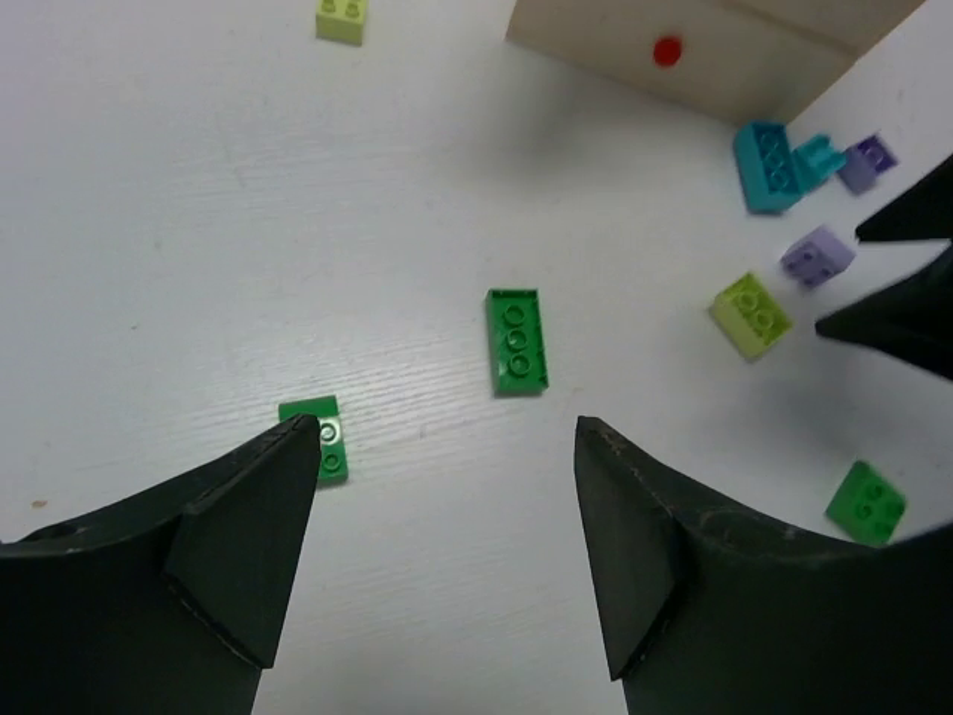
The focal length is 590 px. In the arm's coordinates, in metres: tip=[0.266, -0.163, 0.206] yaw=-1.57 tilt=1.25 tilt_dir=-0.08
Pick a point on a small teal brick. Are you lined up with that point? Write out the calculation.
Small teal brick: at (763, 148)
Going straight down, the gripper lands at: (378, 509)
Gap right in the picture ≈ 0.267 m
Gap up in the picture ≈ 0.265 m
Picture right, in the arm's axes = (cos(yaw), sin(yaw)) = (cos(-1.57), sin(-1.57)) = (0.001, -1.000)
Picture up, in the arm's axes = (-sin(yaw), cos(yaw)) = (1.000, 0.001)
Move = gap right × picture right + gap up × picture up = 0.267 × (0.001, -1.000) + 0.265 × (1.000, 0.001) = (0.265, -0.267) m
Target = tip + move = (0.266, -0.163) + (0.265, -0.267) = (0.531, -0.430) m
Length of the move = √(0.265² + (-0.267)²) = 0.376 m
Lined up (within 0.02 m)? 0.376 ≥ 0.02, so no
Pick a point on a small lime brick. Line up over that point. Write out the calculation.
Small lime brick: at (746, 312)
Going straight down, the gripper lands at: (378, 509)
Gap right in the picture ≈ 0.232 m
Gap up in the picture ≈ 0.130 m
Picture right, in the arm's axes = (cos(yaw), sin(yaw)) = (cos(-1.57), sin(-1.57)) = (0.001, -1.000)
Picture up, in the arm's axes = (-sin(yaw), cos(yaw)) = (1.000, 0.001)
Move = gap right × picture right + gap up × picture up = 0.232 × (0.001, -1.000) + 0.130 × (1.000, 0.001) = (0.130, -0.232) m
Target = tip + move = (0.266, -0.163) + (0.130, -0.232) = (0.396, -0.395) m
Length of the move = √(0.130² + (-0.232)²) = 0.266 m
Lined up before moving (within 0.02 m)? 0.266 ≥ 0.02, so no
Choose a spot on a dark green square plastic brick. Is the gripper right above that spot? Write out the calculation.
Dark green square plastic brick: at (868, 507)
Going straight down, the gripper lands at: (378, 509)
Gap right in the picture ≈ 0.303 m
Gap up in the picture ≈ 0.005 m
Picture right, in the arm's axes = (cos(yaw), sin(yaw)) = (cos(-1.57), sin(-1.57)) = (0.001, -1.000)
Picture up, in the arm's axes = (-sin(yaw), cos(yaw)) = (1.000, 0.001)
Move = gap right × picture right + gap up × picture up = 0.303 × (0.001, -1.000) + 0.005 × (1.000, 0.001) = (0.005, -0.303) m
Target = tip + move = (0.266, -0.163) + (0.005, -0.303) = (0.271, -0.466) m
Length of the move = √(0.005² + (-0.303)²) = 0.303 m
Lined up (within 0.02 m)? 0.303 ≥ 0.02, so no
